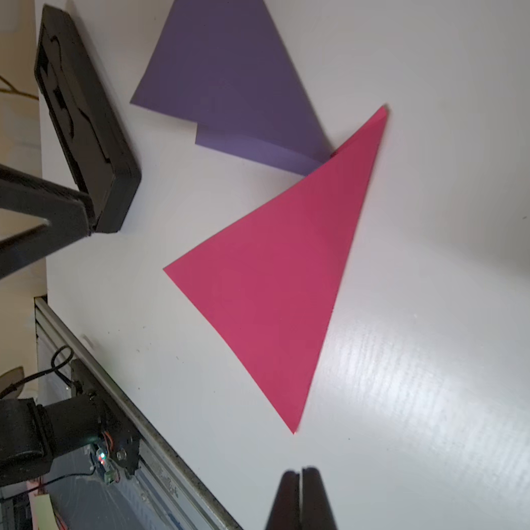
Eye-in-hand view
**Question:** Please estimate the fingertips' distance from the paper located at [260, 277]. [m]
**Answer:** 0.155

